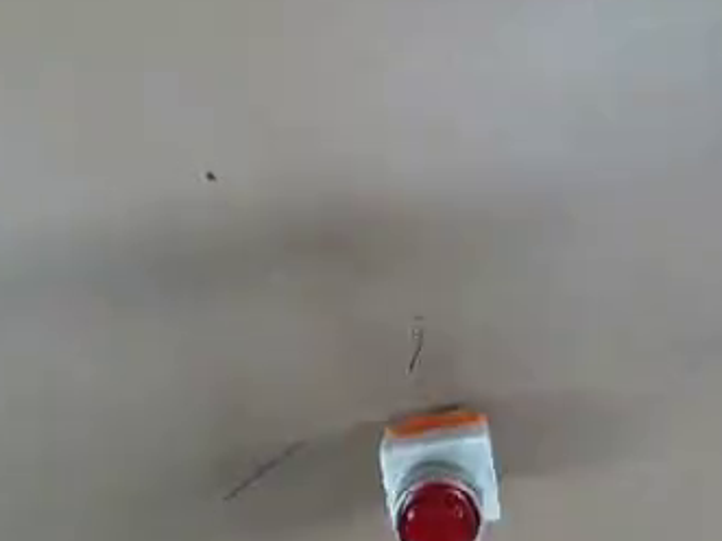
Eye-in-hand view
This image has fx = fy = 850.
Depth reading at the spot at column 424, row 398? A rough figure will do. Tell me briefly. Looks like 32cm.
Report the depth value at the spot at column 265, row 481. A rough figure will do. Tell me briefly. Depth: 34cm.
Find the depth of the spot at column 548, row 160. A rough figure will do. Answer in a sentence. I'd say 31cm.
